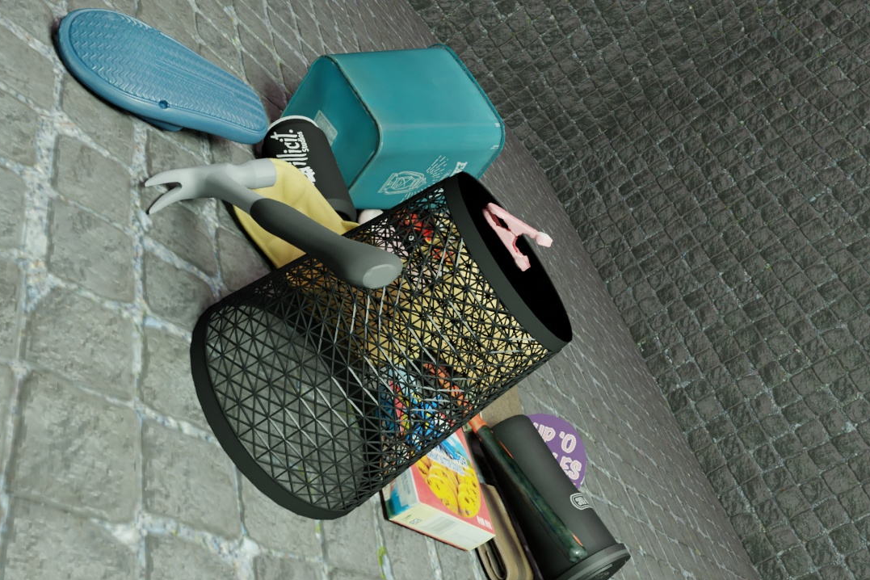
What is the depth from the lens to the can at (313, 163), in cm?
86.1
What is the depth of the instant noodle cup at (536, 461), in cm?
100.8
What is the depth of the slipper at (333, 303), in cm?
75.6
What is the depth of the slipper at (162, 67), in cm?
72.4
